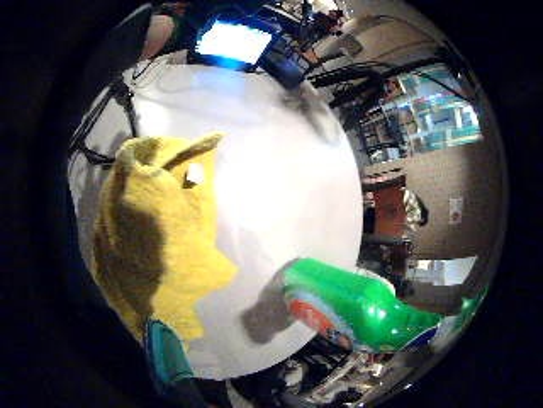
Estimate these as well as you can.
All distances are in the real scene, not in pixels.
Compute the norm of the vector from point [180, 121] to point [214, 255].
167 millimeters
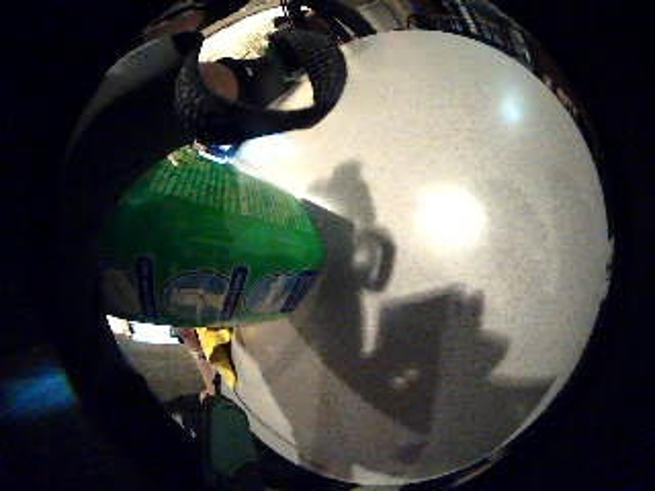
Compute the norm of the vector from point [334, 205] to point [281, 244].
46 millimeters
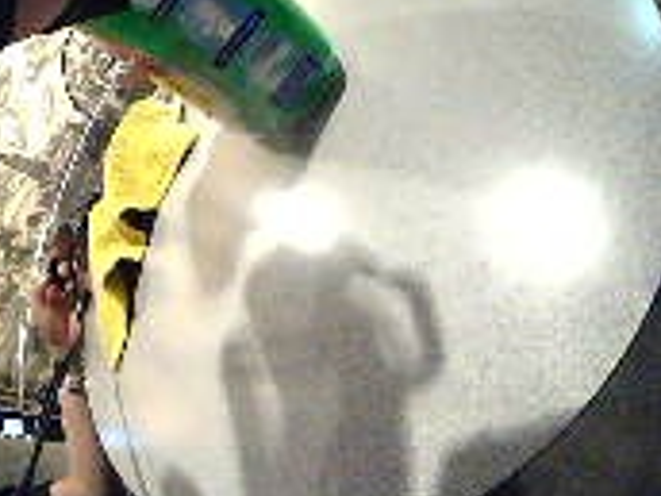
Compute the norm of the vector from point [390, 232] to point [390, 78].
67 millimeters
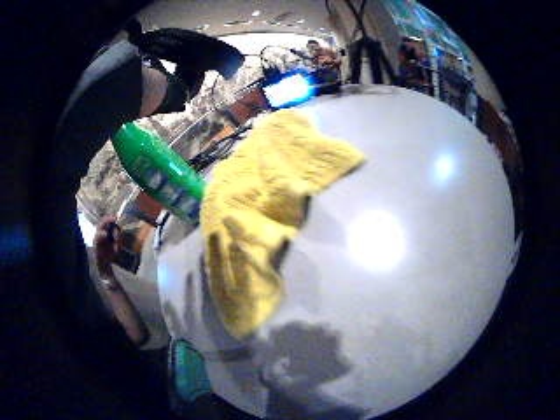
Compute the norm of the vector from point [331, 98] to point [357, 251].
440 millimeters
